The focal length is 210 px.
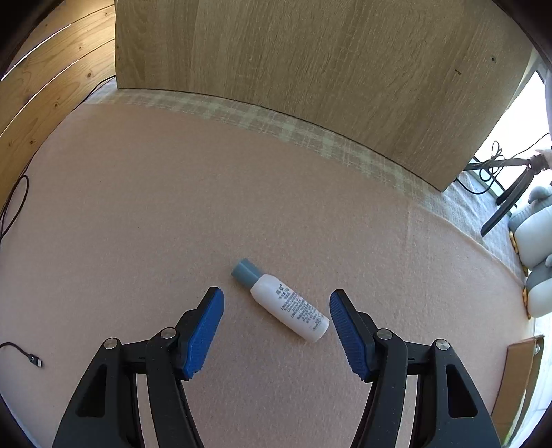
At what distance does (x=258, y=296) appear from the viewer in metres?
0.125

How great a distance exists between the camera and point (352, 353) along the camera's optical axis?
75 millimetres

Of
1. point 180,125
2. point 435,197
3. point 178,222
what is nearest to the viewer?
point 178,222

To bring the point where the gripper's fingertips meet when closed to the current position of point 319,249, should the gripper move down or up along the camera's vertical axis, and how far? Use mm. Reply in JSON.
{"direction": "up", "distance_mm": 24}

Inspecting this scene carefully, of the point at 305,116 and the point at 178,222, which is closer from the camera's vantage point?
the point at 178,222

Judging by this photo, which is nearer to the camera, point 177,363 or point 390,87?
point 177,363

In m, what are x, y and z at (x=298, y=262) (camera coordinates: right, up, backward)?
(0.015, -0.020, -0.150)

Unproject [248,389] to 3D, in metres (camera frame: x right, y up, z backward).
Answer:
(-0.018, -0.099, -0.110)

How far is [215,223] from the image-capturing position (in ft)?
0.495

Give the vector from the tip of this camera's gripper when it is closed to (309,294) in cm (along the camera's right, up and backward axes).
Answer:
(2.3, -0.6, -1.1)

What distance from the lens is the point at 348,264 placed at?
0.156m

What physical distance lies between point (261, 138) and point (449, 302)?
25.7 centimetres

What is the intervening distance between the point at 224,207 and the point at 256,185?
0.107ft

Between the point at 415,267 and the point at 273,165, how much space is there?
0.531 feet

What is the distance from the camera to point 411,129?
18.9cm

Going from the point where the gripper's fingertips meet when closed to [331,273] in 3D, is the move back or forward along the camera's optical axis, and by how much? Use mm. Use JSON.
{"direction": "forward", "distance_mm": 21}

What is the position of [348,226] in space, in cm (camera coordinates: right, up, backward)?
(5.9, 0.7, -17.0)

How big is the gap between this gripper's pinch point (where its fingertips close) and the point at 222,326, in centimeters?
4.3

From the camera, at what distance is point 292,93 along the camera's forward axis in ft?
0.674

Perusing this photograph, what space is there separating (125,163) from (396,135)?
29.5 cm

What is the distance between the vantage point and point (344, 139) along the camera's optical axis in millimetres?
219

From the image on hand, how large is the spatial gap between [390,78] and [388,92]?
0.017 m

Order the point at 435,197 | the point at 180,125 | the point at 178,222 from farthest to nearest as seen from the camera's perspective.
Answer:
the point at 435,197
the point at 180,125
the point at 178,222

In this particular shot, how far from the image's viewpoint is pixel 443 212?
208 mm

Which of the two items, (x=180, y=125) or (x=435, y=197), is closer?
(x=180, y=125)

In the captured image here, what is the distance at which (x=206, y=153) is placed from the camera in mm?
175

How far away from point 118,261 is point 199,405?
0.383 ft
